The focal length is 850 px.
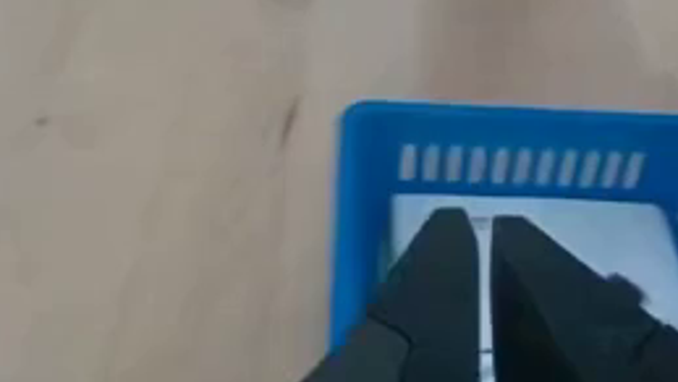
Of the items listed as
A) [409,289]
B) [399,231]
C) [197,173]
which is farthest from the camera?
[197,173]

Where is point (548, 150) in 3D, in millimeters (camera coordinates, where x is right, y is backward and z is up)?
(64, -251, 12)

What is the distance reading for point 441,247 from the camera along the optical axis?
0.09 m

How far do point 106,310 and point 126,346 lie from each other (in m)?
0.01

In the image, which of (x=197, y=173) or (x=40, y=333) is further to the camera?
(x=197, y=173)

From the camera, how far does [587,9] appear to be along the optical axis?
37.1 centimetres

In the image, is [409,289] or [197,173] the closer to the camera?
[409,289]

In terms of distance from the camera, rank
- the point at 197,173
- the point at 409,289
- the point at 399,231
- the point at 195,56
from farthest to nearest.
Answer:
the point at 195,56
the point at 197,173
the point at 399,231
the point at 409,289

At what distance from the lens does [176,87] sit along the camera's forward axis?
0.33 m

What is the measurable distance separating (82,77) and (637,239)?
0.21 metres

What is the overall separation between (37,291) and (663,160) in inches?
7.66

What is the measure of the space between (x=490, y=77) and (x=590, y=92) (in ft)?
0.14

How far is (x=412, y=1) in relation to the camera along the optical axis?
371 millimetres

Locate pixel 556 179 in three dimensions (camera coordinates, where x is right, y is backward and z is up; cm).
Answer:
(6.7, -25.6, 0.4)

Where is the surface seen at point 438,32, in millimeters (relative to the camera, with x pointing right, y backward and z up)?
(43, -357, 68)

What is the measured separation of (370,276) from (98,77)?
0.509ft

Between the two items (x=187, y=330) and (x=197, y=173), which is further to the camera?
(x=197, y=173)

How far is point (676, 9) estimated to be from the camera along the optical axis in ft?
1.23

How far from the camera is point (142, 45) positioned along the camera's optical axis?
34.5cm

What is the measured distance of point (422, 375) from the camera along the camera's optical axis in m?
0.07

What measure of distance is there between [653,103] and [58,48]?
0.783 feet

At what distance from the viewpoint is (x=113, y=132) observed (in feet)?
1.03

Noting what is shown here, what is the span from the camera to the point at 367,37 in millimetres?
354
